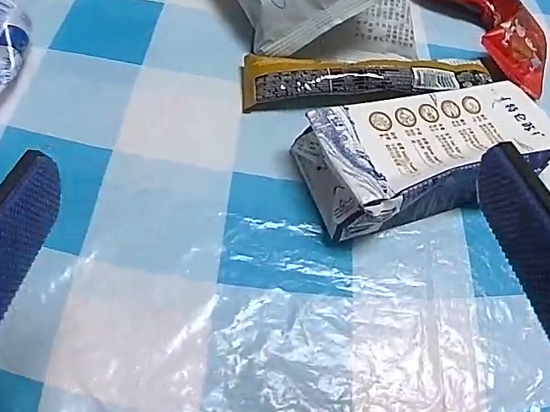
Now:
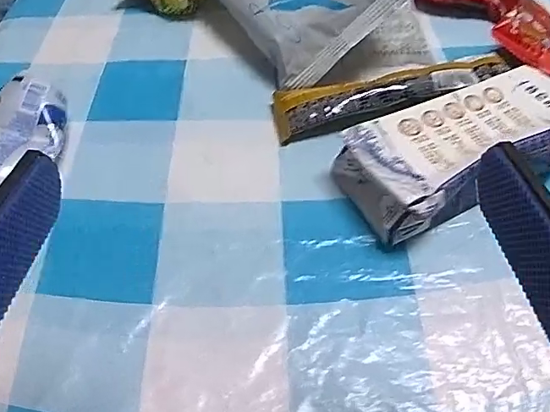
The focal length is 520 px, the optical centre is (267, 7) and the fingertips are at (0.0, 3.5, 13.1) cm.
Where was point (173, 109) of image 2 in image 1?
[139, 53]
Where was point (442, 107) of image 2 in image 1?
[417, 107]
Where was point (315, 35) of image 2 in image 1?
[301, 4]
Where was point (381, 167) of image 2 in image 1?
[342, 158]
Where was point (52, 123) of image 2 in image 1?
[12, 45]
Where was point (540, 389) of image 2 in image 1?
out of view
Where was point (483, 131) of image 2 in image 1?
[455, 141]
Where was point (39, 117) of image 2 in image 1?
[0, 36]
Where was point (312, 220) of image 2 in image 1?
[261, 198]
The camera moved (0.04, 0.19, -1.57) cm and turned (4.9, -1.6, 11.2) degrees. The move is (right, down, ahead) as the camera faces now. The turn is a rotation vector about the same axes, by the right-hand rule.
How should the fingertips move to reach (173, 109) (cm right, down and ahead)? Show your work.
Match in image 1: (139, 53)
Lens distortion: too large to triangulate
Estimated depth ~ 29.4 cm
Right of the camera ~ -5.4 cm
Down from the camera ~ 6.0 cm
From the fingertips = (right, down, depth) - fingertips = (-5.4, 6.0, 29.4) - (0.0, 3.5, 13.1) = (-5.4, 2.5, 16.3) cm
Between the fingers? no
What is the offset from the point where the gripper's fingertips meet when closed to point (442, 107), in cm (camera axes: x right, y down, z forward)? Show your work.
Match in image 1: (417, 107)
Lens distortion: too large to triangulate
Estimated depth ~ 25.1 cm
Right of the camera ~ 9.0 cm
Down from the camera ~ 5.1 cm
From the fingertips = (right, down, depth) - fingertips = (9.0, 5.1, 25.1) - (0.0, 3.5, 13.1) = (9.0, 1.6, 12.0) cm
Between the fingers? no
